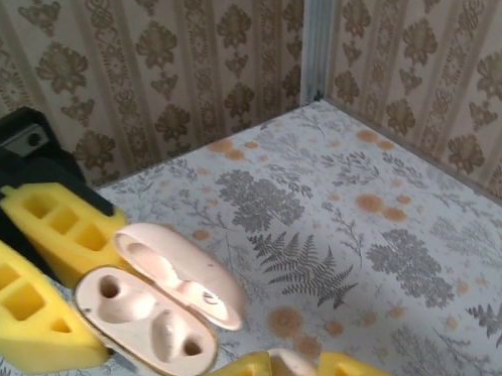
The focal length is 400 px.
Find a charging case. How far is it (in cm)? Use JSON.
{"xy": [154, 320], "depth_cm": 13.1}
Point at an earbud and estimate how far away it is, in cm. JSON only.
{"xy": [292, 370], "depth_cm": 8.7}
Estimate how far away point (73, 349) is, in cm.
12.9
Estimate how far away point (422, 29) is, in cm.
62.2
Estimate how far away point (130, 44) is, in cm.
58.7
